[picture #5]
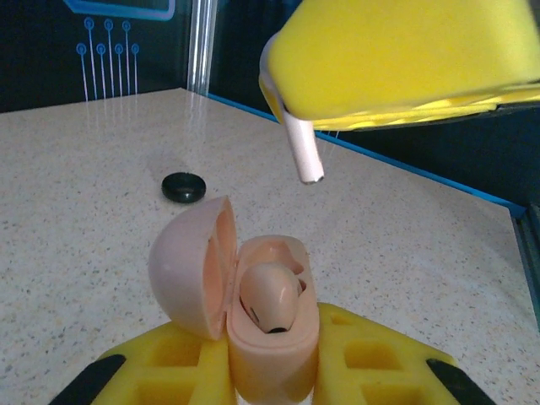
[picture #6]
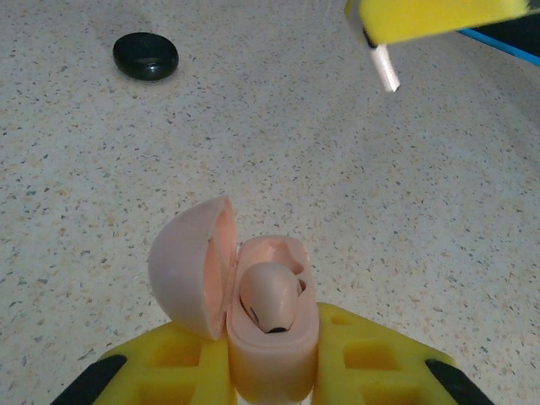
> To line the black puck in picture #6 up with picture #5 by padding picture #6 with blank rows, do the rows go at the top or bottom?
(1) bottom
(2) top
(2)
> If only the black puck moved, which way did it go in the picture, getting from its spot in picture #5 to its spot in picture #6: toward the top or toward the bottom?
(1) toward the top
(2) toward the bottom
(1)
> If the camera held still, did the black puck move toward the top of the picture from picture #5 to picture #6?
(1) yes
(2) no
(1)
